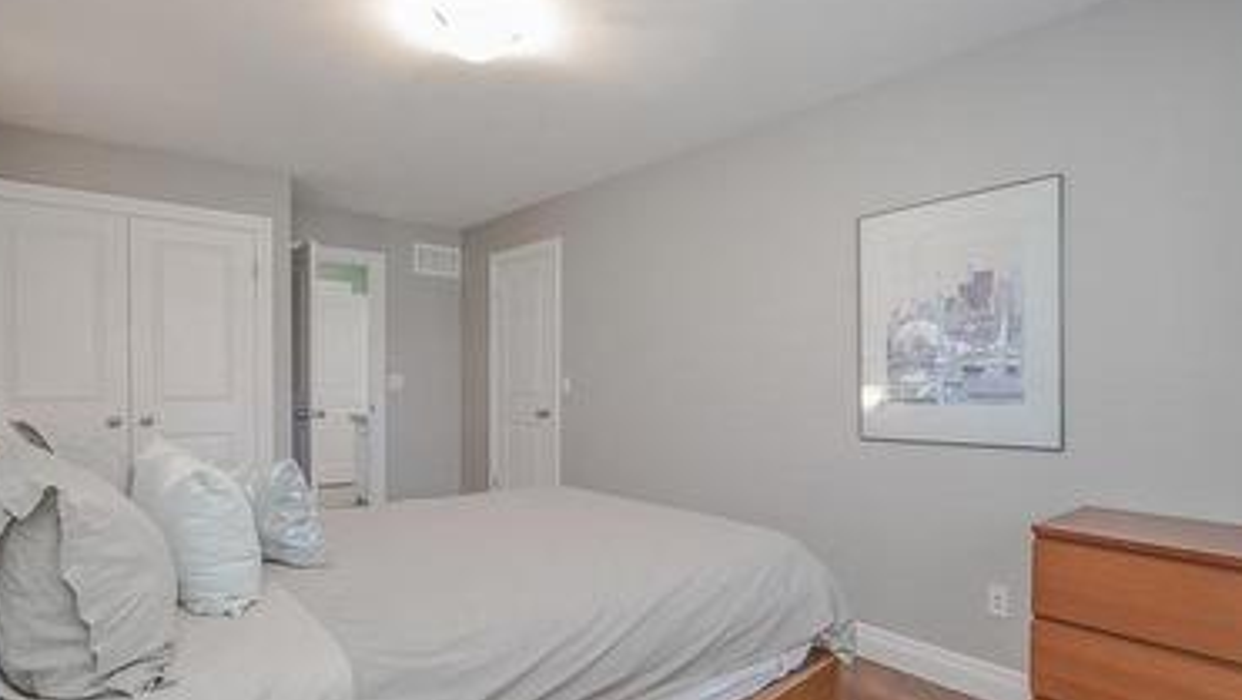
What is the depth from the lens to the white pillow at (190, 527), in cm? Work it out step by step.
Edge pixels: (159, 438), (239, 614)
Actual size parallel to the image plane ≈ 40.3 cm
Size in the image = √((239 − 159)² + (614 − 438)²) = 193 px
Focal length ≈ 690 px
Depth = focal length × actual size ÷ size in the image = 690 × 40.3 ÷ 193 = 144.1 cm
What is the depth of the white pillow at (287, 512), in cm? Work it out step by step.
Edge pixels: (275, 460), (305, 568)
Actual size parallel to the image plane ≈ 28.7 cm
Size in the image = √((305 − 275)² + (568 − 460)²) = 112 px
Depth = focal length × actual size ÷ size in the image = 690 × 28.7 ÷ 112 = 176.8 cm
